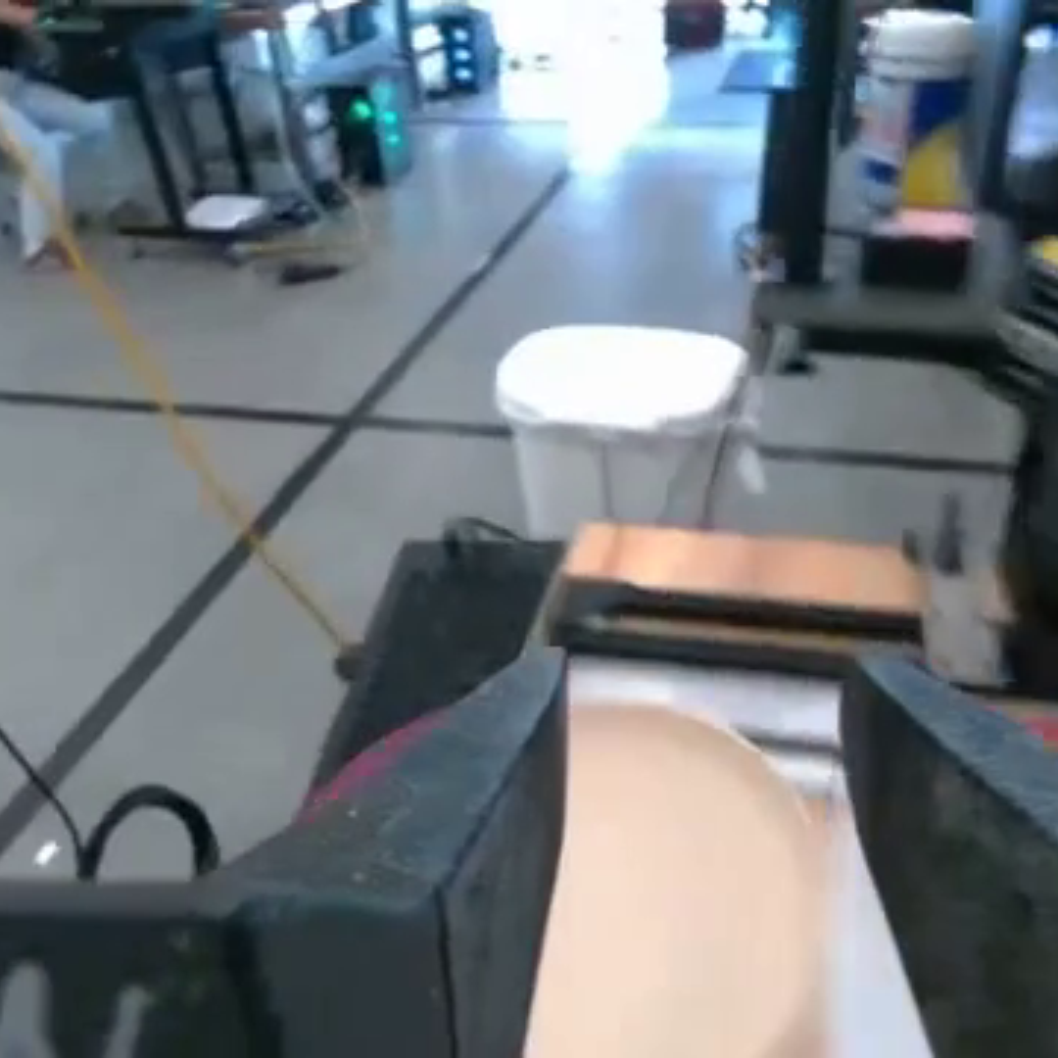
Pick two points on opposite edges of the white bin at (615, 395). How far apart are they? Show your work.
True size ≈ 33.6 cm
Edge pixels: (515, 432), (733, 432)
Apparent size = 733 - 515 = 218 px
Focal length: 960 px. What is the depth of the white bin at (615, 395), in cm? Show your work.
Depth = focal length * true size / apparent size = 960 * 33.6 / 218 = 148.0 cm
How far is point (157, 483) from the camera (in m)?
2.449
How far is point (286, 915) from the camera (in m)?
0.039
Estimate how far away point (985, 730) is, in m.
0.081
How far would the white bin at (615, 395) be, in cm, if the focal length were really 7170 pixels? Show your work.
Depth = focal length * true size / apparent size = 7170 * 33.6 / 218 = 1105.1 cm
